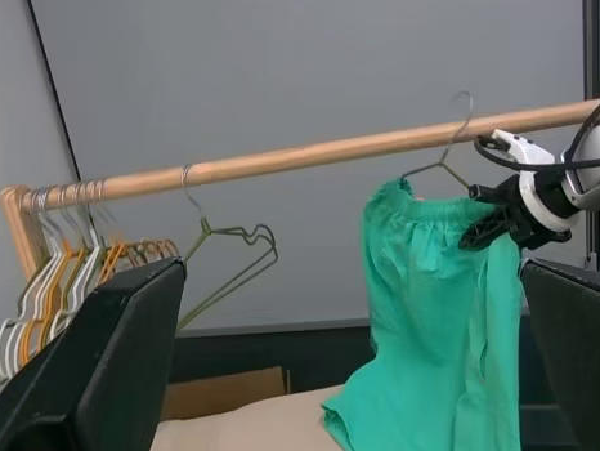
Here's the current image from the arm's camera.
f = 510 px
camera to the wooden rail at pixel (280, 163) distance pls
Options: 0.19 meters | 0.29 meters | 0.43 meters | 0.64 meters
0.64 meters
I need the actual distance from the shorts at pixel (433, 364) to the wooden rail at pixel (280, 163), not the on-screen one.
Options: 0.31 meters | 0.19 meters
0.31 meters
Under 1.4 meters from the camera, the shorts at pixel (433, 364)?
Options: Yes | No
Yes
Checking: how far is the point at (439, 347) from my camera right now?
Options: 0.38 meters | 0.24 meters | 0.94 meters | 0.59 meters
0.59 meters
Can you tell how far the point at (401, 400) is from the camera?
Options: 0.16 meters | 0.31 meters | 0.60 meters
0.60 meters
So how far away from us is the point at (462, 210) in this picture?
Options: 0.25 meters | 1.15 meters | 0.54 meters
0.54 meters
